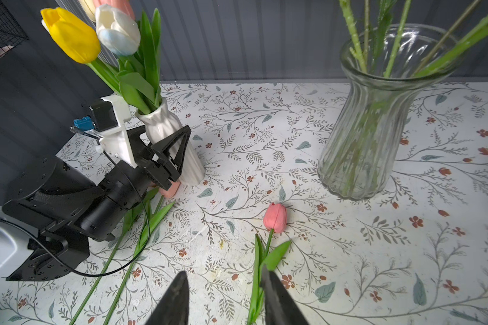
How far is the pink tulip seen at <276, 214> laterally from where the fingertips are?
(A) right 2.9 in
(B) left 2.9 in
A

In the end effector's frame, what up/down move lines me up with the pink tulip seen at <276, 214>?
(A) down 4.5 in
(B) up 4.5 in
A

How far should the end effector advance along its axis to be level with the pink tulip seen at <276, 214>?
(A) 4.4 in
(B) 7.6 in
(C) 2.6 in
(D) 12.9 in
B

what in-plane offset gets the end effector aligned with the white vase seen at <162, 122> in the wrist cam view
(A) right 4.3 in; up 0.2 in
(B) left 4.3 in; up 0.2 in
B

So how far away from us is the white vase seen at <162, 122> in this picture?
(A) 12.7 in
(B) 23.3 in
A

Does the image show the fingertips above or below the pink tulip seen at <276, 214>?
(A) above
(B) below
B

